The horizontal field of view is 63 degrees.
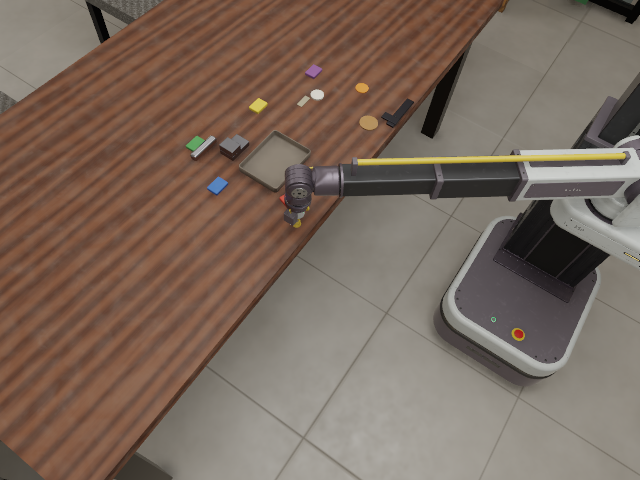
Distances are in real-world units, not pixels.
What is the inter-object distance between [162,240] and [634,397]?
1.891m

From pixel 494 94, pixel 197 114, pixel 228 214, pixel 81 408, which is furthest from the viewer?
pixel 494 94

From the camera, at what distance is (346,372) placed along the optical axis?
202.5 cm

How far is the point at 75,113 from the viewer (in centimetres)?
160.8

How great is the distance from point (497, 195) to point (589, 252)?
28.23 inches

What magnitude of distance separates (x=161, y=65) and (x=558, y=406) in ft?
6.307

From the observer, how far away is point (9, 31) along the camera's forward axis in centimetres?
286.1

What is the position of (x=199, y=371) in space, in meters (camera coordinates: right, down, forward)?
(-0.294, 0.321, 1.268)

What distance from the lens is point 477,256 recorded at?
80.18 inches

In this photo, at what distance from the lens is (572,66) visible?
3.019 metres

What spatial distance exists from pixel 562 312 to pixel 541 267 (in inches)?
7.18

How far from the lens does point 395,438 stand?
1.913m

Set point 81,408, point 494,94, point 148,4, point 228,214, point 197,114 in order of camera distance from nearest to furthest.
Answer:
point 81,408 → point 228,214 → point 197,114 → point 148,4 → point 494,94

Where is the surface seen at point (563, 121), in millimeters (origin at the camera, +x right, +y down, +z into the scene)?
(1307, -636, 2790)

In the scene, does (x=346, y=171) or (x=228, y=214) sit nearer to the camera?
(x=346, y=171)

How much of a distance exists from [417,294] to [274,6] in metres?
1.278

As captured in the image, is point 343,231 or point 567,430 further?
point 343,231

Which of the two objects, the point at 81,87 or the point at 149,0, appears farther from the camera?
the point at 149,0

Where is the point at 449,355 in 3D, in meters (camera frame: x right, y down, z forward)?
(0.520, 0.464, 2.087)

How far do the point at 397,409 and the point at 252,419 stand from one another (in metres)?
0.545

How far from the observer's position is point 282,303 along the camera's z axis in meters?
2.153

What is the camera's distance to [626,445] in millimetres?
1954

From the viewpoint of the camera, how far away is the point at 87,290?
131.7 cm
